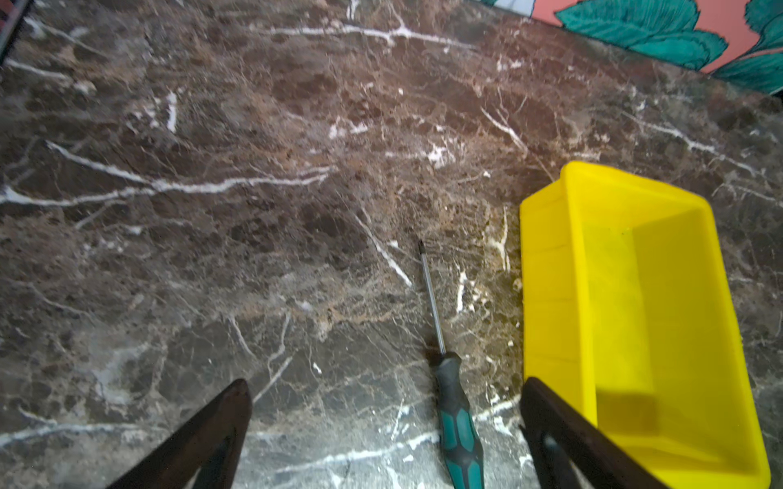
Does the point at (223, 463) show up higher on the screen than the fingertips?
No.

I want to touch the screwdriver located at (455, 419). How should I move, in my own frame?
Head 5.5 cm to the right, 13.2 cm down and 7.3 cm forward.

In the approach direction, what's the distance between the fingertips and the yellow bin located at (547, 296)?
Looks like 14.1 cm.

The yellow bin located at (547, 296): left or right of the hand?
Pretty sure it's right.

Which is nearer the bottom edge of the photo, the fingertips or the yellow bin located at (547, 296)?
The fingertips are nearer the bottom of the photo than the yellow bin located at (547, 296).

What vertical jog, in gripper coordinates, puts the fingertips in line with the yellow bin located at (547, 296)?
The gripper's vertical error to the yellow bin located at (547, 296), expressed in its own frame, is 7.1 cm down.

